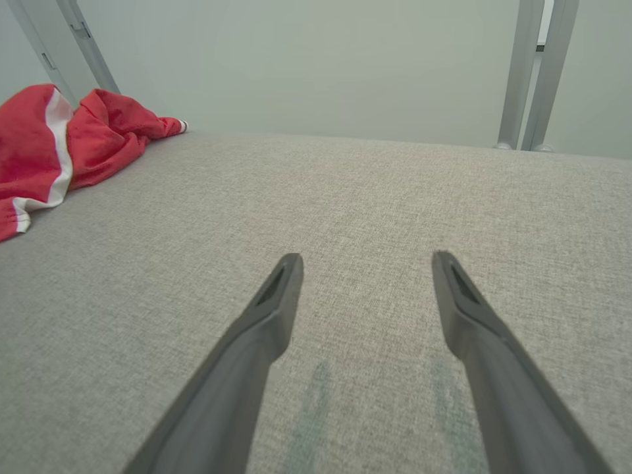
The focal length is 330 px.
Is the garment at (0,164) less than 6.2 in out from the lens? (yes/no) no
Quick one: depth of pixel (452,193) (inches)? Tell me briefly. Measured from the camera, pixel (452,193) is 8.7 in away.
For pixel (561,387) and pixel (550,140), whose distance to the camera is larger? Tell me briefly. Of pixel (561,387) and pixel (550,140), the one farther from the camera is pixel (550,140).
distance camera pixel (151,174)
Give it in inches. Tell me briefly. Relative to the camera, pixel (151,174) sits at a depth of 13.0 in.
